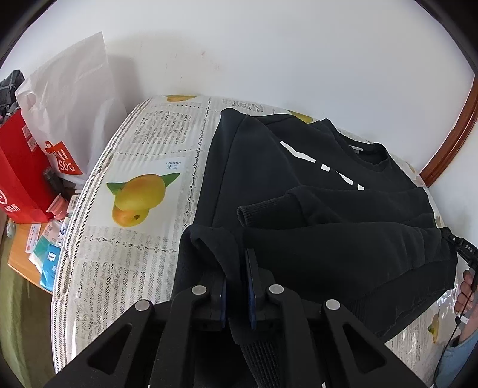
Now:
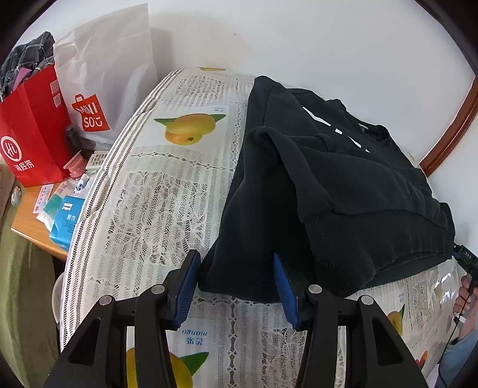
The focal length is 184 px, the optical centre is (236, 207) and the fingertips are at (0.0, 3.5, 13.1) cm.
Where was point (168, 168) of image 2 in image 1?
[116, 257]
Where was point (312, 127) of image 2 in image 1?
[288, 174]
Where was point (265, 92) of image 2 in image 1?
[230, 132]
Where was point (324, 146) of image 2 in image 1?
[298, 210]
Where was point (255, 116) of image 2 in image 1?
[214, 171]
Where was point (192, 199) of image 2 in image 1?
[140, 291]
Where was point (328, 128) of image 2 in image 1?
[312, 167]
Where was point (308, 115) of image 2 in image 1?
[286, 153]
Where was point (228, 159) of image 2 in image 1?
[178, 237]
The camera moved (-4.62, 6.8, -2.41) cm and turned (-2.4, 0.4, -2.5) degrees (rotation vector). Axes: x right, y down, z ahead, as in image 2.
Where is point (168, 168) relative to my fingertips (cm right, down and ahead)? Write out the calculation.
Same point in image 1: (116, 257)
Lens distortion: too large to triangulate
Depth by eye ≈ 15.9 cm
Right of the camera ≈ -6.2 cm
Down from the camera ≈ -3.5 cm
From the fingertips = (right, down, depth) - fingertips = (-6.2, -3.5, 15.9) - (0.0, 3.5, 13.1) = (-6.2, -7.0, 2.8) cm
Between the fingers? no
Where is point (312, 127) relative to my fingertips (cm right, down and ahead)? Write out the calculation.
Same point in image 1: (288, 174)
Lens distortion: too large to triangulate
Depth by eye ≈ 20.9 cm
Right of the camera ≈ 9.9 cm
Down from the camera ≈ -10.4 cm
From the fingertips = (right, down, depth) - fingertips = (9.9, -10.4, 20.9) - (0.0, 3.5, 13.1) = (9.9, -13.9, 7.8) cm
Between the fingers? no
